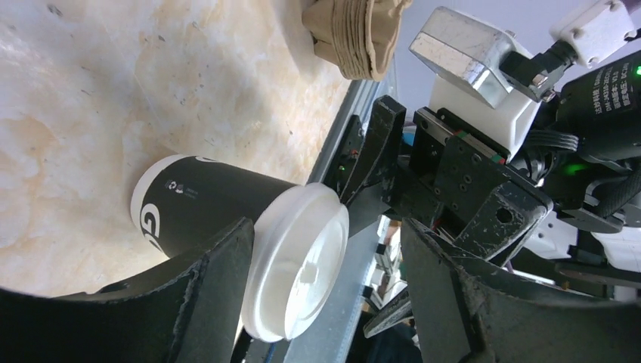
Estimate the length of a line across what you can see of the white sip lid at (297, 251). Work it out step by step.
Physical size ≈ 7.5 cm
Opposite edges: (284, 338), (308, 184)
Size in pixels = √((308 − 284)² + (338 − 184)²) = 156 px
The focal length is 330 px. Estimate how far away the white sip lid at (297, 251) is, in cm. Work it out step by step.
Depth = focal length × physical size ÷ size in pixels = 330 × 7.5 ÷ 156 = 15.9 cm
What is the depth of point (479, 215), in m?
0.16
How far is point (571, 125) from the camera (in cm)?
19.1
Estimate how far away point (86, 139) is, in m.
0.17
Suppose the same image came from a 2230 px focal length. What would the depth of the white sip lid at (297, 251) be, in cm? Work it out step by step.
Depth = focal length × physical size ÷ size in pixels = 2230 × 7.5 ÷ 156 = 107.2 cm
